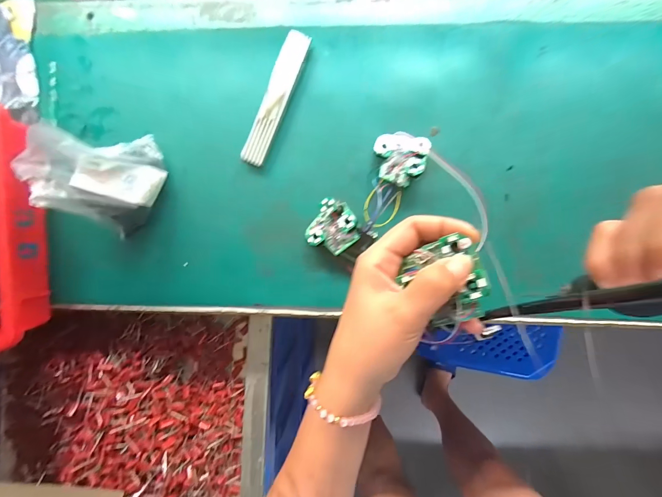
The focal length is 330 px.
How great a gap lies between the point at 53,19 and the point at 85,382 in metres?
0.41

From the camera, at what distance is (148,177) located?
33.5 centimetres

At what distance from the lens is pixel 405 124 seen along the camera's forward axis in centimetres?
35.1

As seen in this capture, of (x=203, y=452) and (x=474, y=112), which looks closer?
(x=474, y=112)

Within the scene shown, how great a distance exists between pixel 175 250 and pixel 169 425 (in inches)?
9.22

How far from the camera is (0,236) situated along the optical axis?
30.8cm

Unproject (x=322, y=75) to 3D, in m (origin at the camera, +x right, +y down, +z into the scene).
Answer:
(-0.009, -0.181, 0.344)

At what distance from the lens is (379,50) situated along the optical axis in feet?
1.12

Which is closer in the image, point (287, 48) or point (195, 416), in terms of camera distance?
point (287, 48)

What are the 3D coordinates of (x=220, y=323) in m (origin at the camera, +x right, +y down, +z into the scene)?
(-0.151, 0.103, 0.444)

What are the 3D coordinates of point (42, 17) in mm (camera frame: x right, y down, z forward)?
(-308, -246, 351)

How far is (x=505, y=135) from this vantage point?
1.114ft

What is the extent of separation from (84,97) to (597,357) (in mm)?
1164

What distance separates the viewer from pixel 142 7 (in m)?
0.35

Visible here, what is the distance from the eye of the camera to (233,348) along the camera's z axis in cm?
44.3

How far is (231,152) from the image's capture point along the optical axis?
35.1cm

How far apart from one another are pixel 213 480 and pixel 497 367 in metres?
0.53

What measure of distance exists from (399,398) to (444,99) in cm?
93.9

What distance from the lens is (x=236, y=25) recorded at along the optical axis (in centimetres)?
34.4

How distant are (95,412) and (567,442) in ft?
3.98

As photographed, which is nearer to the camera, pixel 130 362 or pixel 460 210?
pixel 460 210
